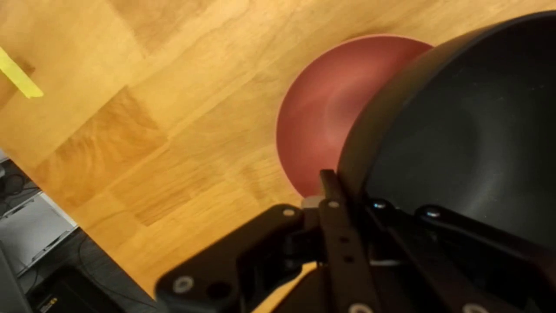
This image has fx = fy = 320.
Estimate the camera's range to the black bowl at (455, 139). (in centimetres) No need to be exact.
20 centimetres
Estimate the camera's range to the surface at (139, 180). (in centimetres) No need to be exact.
42 centimetres
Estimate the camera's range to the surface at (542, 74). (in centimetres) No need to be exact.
17 centimetres
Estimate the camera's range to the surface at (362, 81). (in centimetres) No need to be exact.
31 centimetres
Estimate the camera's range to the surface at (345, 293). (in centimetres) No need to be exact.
7 centimetres
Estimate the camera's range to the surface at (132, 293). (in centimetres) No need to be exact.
187 centimetres
